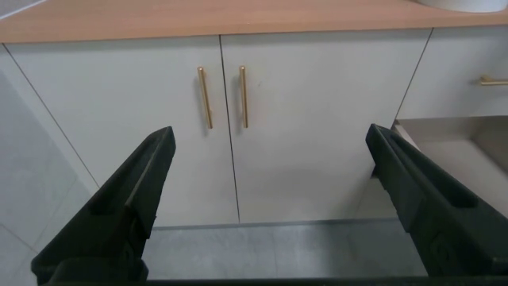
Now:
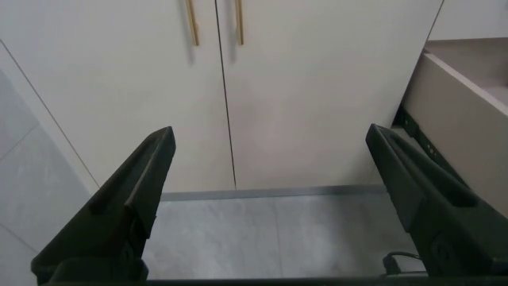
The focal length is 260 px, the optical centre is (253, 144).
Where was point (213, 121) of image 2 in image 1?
[221, 175]
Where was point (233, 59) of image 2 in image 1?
[239, 133]
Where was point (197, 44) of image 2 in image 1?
[211, 127]
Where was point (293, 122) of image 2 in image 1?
[288, 175]
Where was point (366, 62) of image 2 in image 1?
[347, 133]
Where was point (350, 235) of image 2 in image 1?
[338, 262]
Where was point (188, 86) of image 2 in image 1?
[202, 152]
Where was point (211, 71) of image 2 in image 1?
[221, 141]
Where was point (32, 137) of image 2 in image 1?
[74, 192]
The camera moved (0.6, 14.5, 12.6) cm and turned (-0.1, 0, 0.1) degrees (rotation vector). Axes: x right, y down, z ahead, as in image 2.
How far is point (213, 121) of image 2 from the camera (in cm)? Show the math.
Match in image 1: (221, 175)
Lens distortion: small
Corrected for the turn = (221, 175) rotated by (0.1, 0, -0.1) degrees = (221, 175)
Parallax in y = 175 - 121 = 54 px
Pixels from centre = 175 - 144 = 31 px
Depth = (focal length * move down - pixels from centre * move ahead) / parallax = (260 * 14.5 - 31 * 12.6) / 54 = (3770 - 390.6) / 54 = 3379.4 / 54 = 62.6 cm
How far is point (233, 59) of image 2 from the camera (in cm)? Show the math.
Match in image 1: (239, 133)
Lens distortion: small
Corrected for the turn = (239, 133) rotated by (0.1, 0, -0.1) degrees = (239, 133)
Parallax in y = 133 - 59 = 74 px
Pixels from centre = 133 - 144 = -11 px
Depth = (focal length * move down - pixels from centre * move ahead) / parallax = (260 * 14.5 - (-11) * 12.6) / 74 = (3770 - (-138.6)) / 74 = 3908.6 / 74 = 52.8 cm
